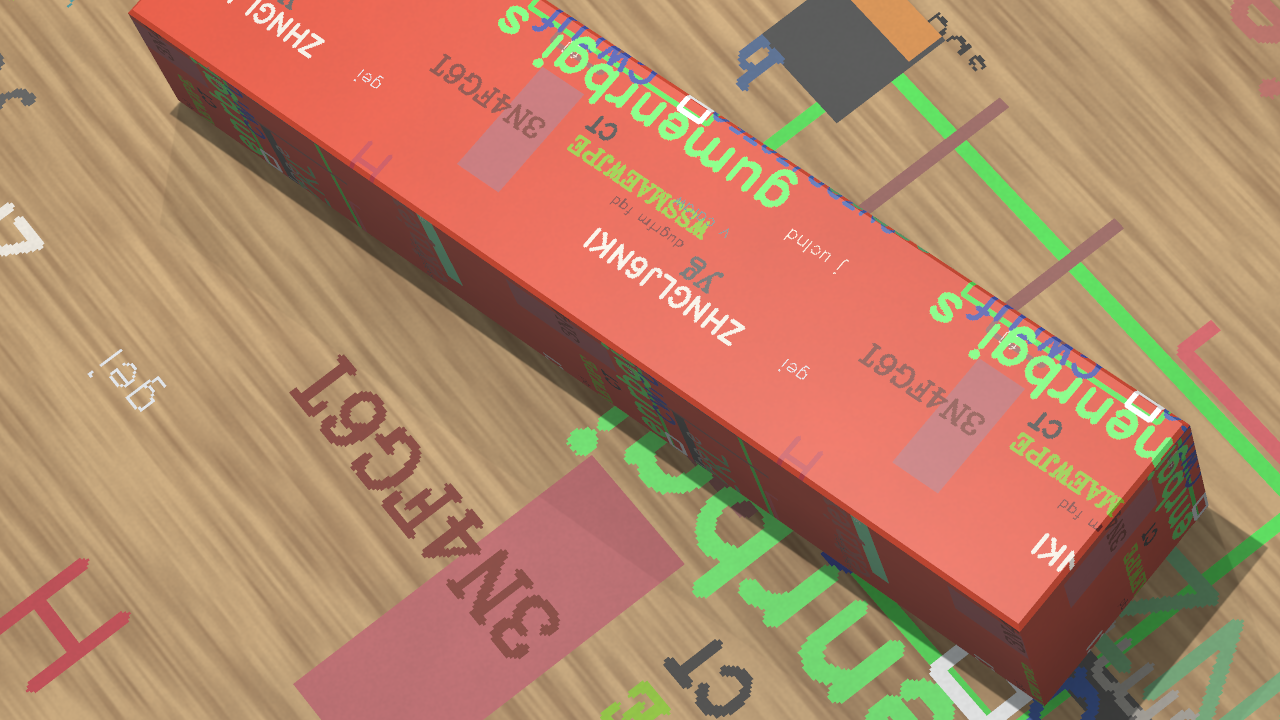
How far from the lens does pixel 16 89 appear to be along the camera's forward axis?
3.056 ft

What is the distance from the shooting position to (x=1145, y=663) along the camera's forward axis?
0.839 m

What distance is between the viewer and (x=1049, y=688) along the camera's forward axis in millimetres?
835

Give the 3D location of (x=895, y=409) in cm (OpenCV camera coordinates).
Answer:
(4.2, 0.8, 83.0)

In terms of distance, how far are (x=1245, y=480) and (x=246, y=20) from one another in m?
0.193

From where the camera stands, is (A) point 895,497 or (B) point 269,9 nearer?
(A) point 895,497

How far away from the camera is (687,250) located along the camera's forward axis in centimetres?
85.0

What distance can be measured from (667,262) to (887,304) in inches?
1.54

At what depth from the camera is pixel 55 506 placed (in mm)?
892

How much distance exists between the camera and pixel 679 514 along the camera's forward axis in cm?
86.8

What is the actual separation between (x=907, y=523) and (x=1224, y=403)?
0.069 meters

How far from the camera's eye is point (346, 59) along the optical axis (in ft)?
2.887

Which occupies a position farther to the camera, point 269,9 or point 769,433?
point 269,9

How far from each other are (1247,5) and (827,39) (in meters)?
0.075

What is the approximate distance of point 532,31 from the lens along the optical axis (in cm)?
87.5

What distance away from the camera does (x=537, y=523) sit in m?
0.872

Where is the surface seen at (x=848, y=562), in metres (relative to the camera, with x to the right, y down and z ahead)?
(0.035, 0.034, 0.852)

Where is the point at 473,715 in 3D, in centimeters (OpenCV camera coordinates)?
(-2.8, 6.1, 85.9)

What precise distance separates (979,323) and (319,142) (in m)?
0.123
